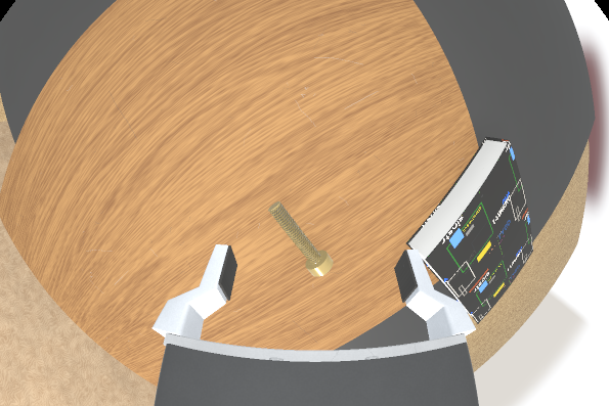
To grasp the book at (x=479, y=230), the jaws have to slide right.
With respect to the fingers, the spot at (x=221, y=111) is located on the left.
Distance from the fingertips to the bolt at (x=315, y=259): 1.7 in.
To center on the spot at (x=77, y=217), the arm must translate left.
Distance from the claw tips to the spot at (x=419, y=57) is estimated at 6.8 in.
In the gripper's forward direction, the gap from the tips to the book at (x=479, y=230) measures 1.7 in.
